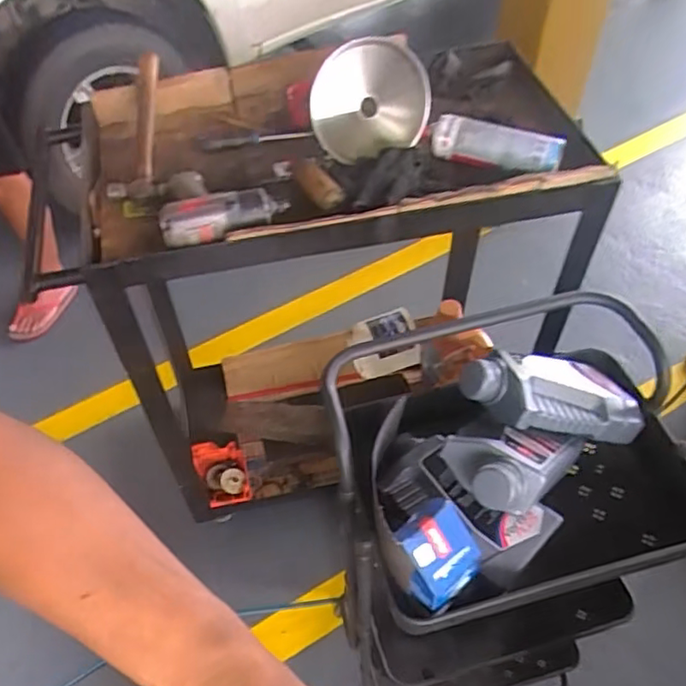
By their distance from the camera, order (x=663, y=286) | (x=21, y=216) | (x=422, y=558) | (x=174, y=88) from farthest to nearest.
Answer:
(x=663, y=286) → (x=21, y=216) → (x=174, y=88) → (x=422, y=558)

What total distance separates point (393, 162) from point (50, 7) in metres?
1.568

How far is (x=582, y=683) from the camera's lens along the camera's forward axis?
123.0 centimetres

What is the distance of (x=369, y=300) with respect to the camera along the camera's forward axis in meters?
1.999

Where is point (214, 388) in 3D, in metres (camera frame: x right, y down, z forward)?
(-0.343, 0.127, 1.621)

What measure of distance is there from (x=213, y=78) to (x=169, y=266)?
0.426 metres

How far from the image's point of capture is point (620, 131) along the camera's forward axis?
7.616ft

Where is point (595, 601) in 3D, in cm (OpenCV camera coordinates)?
(39.4, 40.7, 94.2)

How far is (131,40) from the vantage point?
1739mm

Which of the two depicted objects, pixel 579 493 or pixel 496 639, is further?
pixel 496 639

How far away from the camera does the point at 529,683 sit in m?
1.146

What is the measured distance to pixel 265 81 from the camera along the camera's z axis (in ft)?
3.798

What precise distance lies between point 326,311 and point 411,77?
1.064m

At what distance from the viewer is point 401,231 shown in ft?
3.169

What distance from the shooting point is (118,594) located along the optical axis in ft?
0.996

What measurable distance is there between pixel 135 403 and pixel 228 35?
51.96 inches

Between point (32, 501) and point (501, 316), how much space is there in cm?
60.3

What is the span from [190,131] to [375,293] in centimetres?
100.2

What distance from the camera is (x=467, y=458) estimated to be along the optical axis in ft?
2.204

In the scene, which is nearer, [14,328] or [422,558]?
[422,558]

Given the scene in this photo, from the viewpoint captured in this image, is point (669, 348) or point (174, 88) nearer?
point (174, 88)

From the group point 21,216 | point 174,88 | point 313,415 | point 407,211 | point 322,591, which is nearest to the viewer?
point 407,211

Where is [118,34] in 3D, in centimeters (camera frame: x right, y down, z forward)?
(-58.9, -78.7, 171.0)
